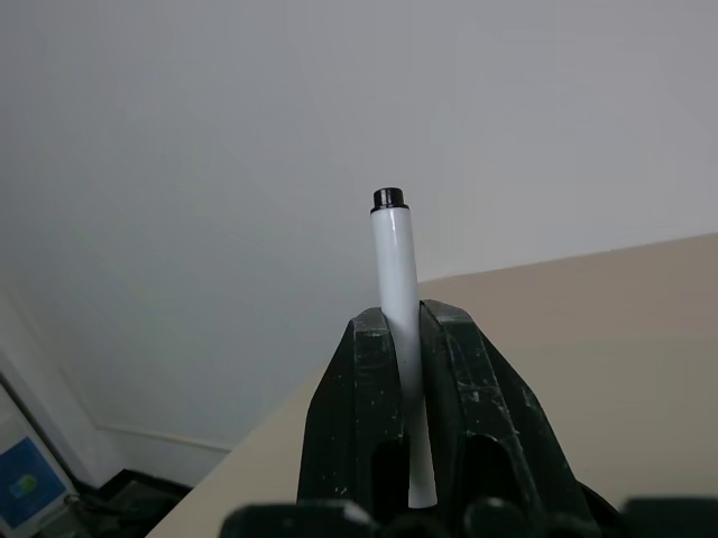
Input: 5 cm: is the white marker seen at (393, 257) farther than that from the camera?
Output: Yes.
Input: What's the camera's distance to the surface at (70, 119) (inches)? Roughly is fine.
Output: 33 in.
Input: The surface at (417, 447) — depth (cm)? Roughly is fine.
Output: 8 cm.
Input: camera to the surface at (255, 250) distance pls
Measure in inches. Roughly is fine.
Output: 31 in.
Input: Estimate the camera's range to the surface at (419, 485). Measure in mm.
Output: 83 mm.
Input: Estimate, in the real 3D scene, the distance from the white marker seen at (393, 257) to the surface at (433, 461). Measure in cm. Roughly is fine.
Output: 4 cm.
